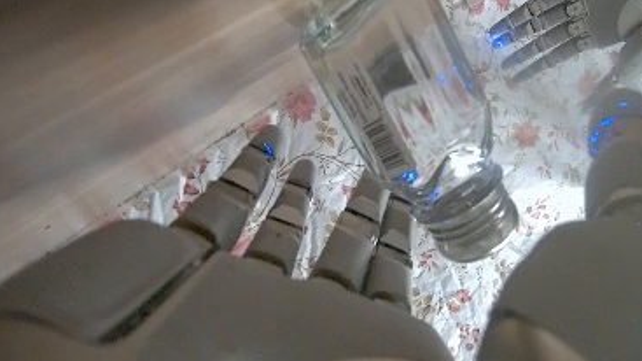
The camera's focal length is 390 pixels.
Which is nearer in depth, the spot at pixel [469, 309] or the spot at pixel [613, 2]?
the spot at pixel [613, 2]
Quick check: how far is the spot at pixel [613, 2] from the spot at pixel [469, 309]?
621 mm
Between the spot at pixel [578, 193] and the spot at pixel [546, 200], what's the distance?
109 mm
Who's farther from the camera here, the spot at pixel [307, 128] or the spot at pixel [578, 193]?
the spot at pixel [578, 193]
